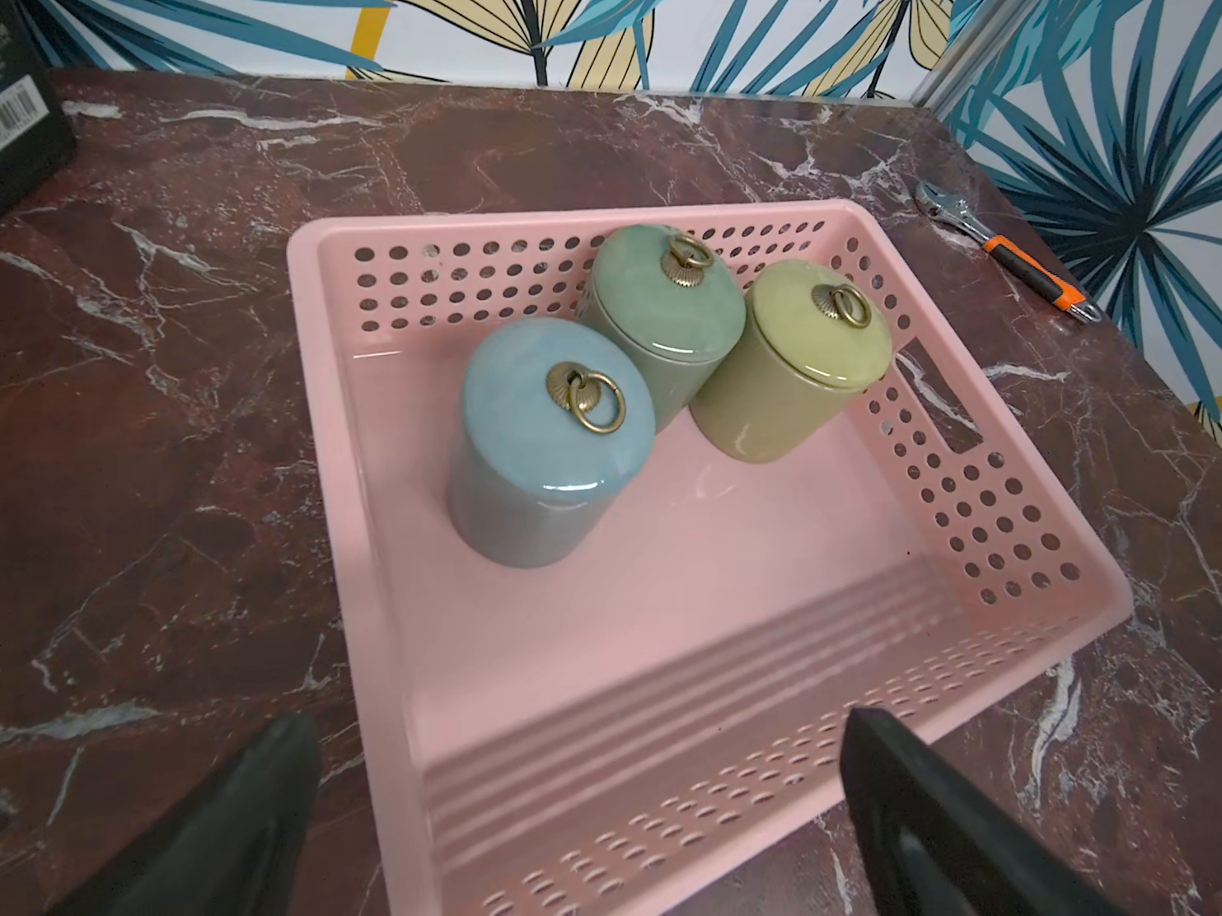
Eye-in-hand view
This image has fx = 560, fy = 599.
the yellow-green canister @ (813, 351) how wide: 0.065 meters wide.
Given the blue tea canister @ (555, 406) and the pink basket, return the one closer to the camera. It's the blue tea canister.
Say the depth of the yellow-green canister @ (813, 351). The depth is 0.270 meters.
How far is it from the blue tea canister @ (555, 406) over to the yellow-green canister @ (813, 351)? About 0.140 meters, straight-line.
